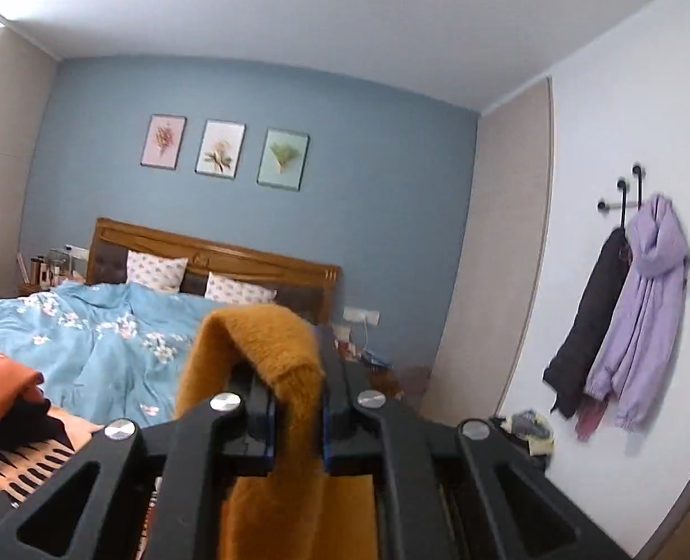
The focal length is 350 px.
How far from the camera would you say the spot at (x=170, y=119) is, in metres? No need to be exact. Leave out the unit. 2.09
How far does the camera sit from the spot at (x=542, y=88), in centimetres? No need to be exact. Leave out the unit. 152
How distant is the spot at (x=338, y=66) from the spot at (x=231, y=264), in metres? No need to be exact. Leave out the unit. 1.59
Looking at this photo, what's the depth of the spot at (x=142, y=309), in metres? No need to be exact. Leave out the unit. 1.55
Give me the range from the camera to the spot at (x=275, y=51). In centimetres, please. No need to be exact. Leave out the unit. 195
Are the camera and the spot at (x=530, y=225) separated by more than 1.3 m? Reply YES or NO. YES
